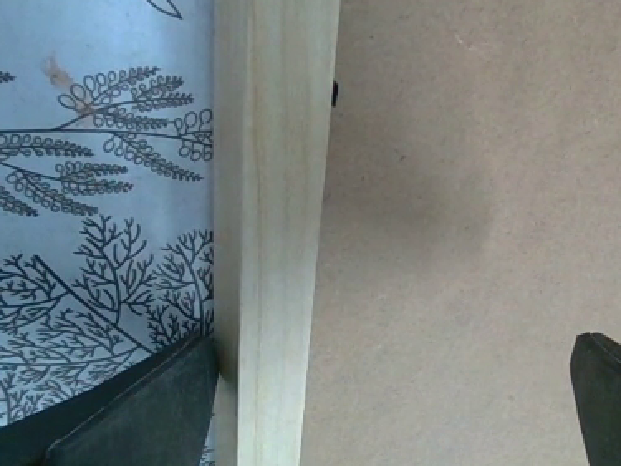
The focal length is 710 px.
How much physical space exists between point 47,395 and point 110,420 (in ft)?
0.163

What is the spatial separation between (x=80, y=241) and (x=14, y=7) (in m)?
0.041

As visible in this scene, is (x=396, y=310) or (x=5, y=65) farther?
(x=396, y=310)

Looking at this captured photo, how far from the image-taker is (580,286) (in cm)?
19.1

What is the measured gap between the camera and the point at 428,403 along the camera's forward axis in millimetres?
189

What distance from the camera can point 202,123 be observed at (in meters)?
0.128

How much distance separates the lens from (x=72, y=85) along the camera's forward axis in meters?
0.116

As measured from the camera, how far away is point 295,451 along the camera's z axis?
0.171m

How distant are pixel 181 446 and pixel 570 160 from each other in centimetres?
10.7

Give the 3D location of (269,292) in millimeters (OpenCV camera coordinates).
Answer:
(-8, 12, 143)

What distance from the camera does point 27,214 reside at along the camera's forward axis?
0.124 meters

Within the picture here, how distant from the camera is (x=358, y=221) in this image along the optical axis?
0.483ft

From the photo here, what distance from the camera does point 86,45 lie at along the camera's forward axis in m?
0.114

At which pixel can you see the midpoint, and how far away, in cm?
(391, 344), 17.1 cm

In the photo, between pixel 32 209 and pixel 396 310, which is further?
pixel 396 310

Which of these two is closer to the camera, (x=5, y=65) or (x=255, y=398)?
(x=5, y=65)

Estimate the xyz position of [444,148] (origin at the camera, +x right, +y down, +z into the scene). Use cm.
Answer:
(2.8, -1.8, 14.7)

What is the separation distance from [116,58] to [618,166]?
12.1cm
